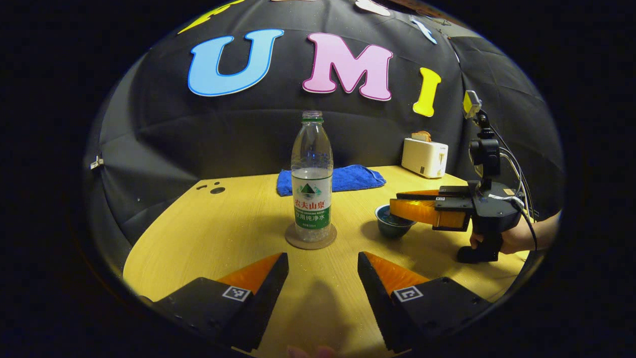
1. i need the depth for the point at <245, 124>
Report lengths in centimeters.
Approximately 46.0 centimeters.
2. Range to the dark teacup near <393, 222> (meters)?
Approximately 0.254 meters.
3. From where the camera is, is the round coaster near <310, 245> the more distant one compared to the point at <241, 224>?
No.
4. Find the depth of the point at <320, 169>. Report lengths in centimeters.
About 21.9 centimeters from the camera.
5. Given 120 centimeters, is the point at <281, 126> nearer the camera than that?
Yes.
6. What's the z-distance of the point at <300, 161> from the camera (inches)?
Somewhere near 8.5 inches.
